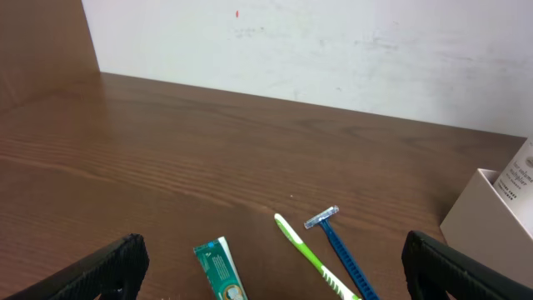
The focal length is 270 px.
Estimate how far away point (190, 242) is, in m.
0.286
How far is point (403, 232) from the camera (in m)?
0.320
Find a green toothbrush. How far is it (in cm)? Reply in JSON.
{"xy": [337, 286], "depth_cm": 24.6}
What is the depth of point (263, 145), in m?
0.454
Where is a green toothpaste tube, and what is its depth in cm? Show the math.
Location: (213, 254)
Endpoints: (208, 278), (235, 267)
Size in the image = sqrt((235 - 208)^2 + (278 - 267)^2) = 29 px
Actual size ≈ 2.6 cm
Distance = focal length * actual size / size in the image = 270 * 2.6 / 29 = 24.2 cm
